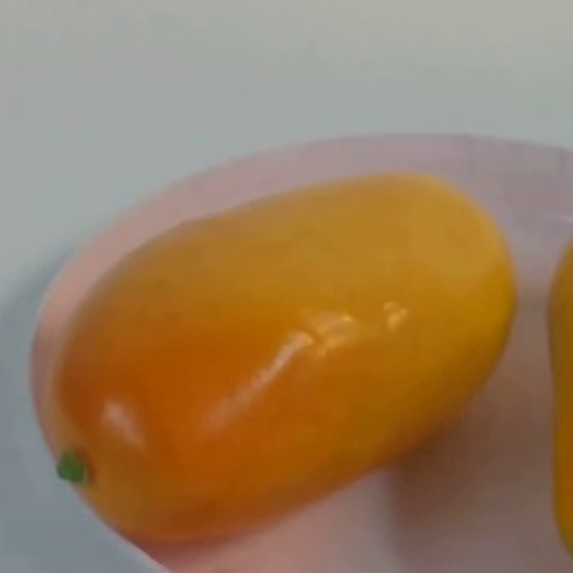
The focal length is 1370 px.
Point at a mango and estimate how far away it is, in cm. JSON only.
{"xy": [267, 351], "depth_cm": 26.0}
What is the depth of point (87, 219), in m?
0.40
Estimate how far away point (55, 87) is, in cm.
45.3
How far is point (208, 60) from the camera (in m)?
0.46
